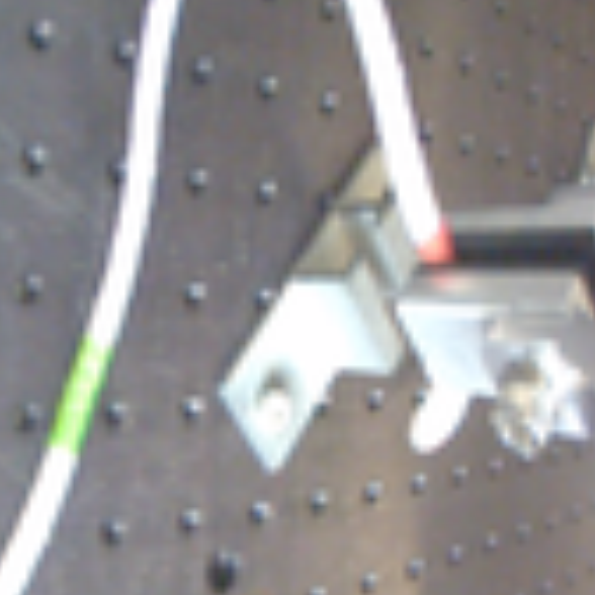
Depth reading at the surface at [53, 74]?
~19.0 cm
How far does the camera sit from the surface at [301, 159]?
~24.3 cm
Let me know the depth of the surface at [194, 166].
~21.8 cm
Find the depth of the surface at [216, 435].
~22.2 cm
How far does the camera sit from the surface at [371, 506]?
~26.2 cm
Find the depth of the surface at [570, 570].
~34.9 cm
